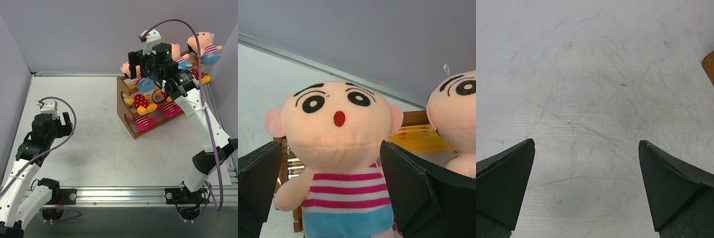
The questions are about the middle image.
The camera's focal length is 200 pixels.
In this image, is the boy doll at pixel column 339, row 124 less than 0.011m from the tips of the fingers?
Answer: No.
